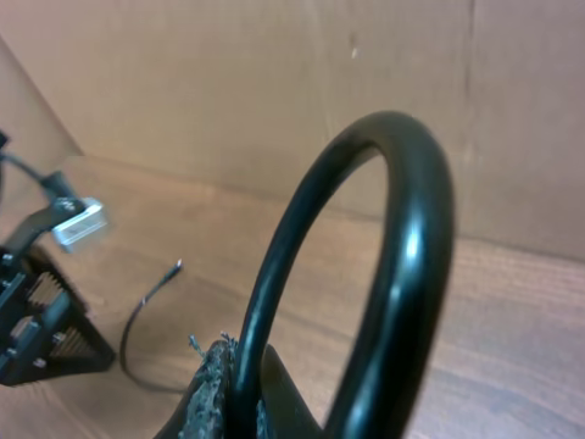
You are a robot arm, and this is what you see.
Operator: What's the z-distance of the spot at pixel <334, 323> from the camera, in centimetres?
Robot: Approx. 43.8 cm
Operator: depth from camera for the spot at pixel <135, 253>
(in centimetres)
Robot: Approx. 60.0 cm
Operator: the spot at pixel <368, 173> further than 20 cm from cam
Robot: Yes
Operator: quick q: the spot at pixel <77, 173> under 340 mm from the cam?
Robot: No
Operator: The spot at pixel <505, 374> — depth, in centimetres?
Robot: Approx. 36.4 cm
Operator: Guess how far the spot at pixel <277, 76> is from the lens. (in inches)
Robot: Approx. 17.5 in
